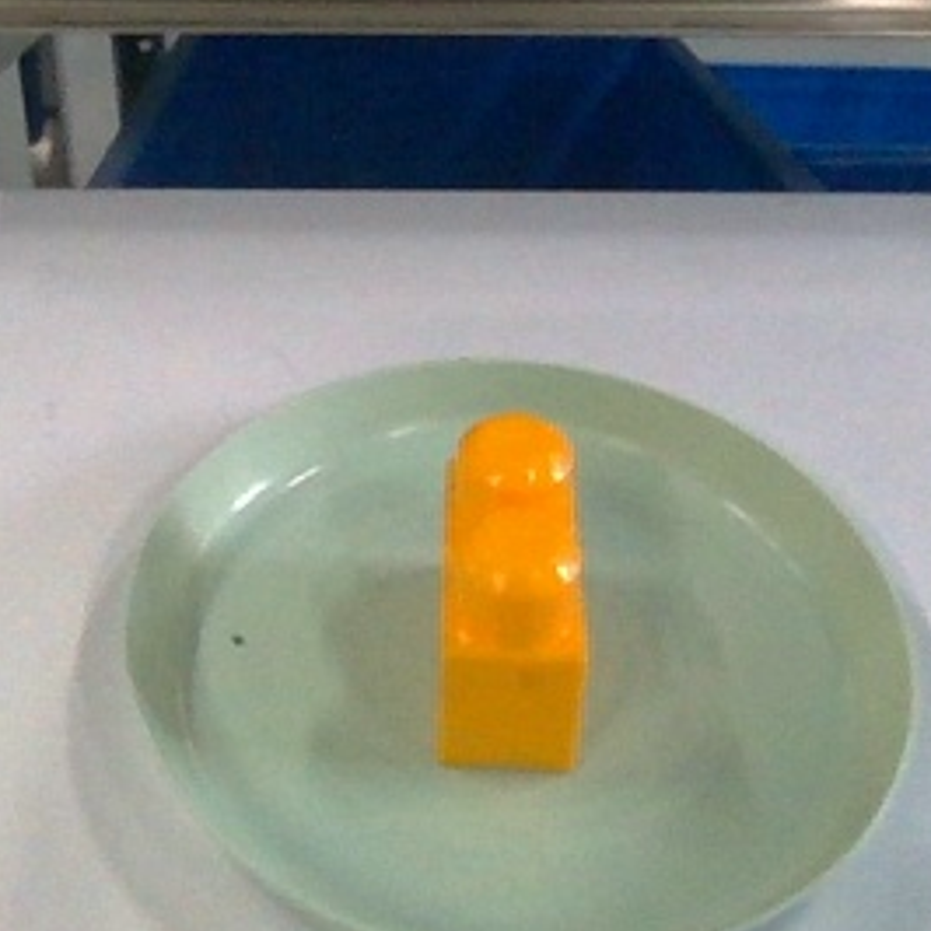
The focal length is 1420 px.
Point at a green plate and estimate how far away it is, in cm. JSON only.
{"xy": [754, 649], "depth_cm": 33.1}
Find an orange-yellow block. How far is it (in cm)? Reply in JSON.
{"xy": [512, 607], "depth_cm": 28.3}
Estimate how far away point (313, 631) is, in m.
0.334
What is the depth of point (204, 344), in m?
0.444
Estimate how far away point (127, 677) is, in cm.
32.8
